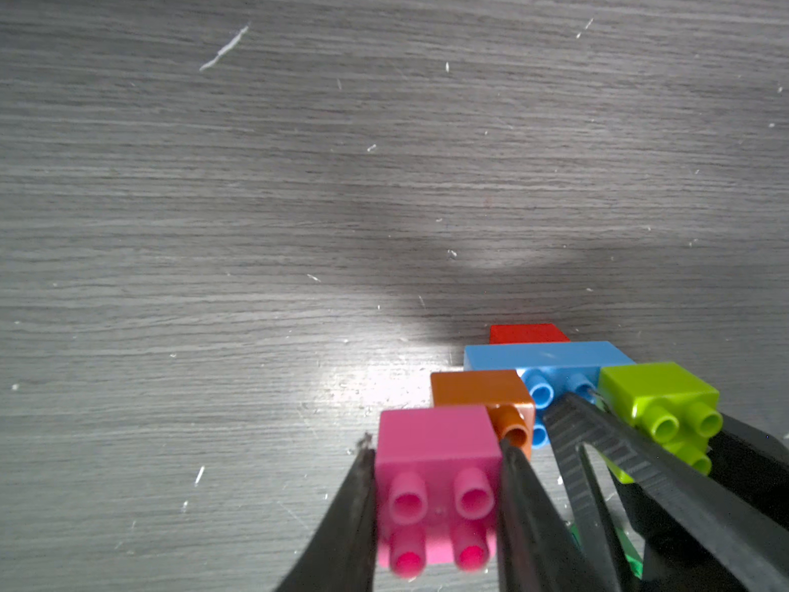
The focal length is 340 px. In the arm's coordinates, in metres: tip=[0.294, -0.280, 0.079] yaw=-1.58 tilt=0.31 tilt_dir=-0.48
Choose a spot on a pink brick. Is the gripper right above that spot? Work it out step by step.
Pink brick: pixel (439, 490)
Spot straight below the gripper: (434, 469)
Offset right in the picture ~ -0.001 m
Offset up in the picture ~ 0.009 m, after correcting for the viewing angle (in raw pixels, the point is below the landing spot)
Picture right, in the arm's axes = (cos(yaw), sin(yaw)) = (cos(-1.58), sin(-1.58)) = (-0.009, -1.000)
Picture up, in the arm's axes = (-sin(yaw), cos(yaw)) = (1.000, -0.009)
Move = offset right * picture right + offset up * picture up = -0.001 * (-0.009, -1.000) + 0.009 * (1.000, -0.009) = (0.009, 0.001) m
New position = tip + move = (0.294, -0.280) + (0.009, 0.001) = (0.303, -0.279) m
Length of the move = sqrt(0.009**2 + 0.001**2) = 0.009 m
Lined up (within 0.02 m)? 0.009 < 0.02, so yes
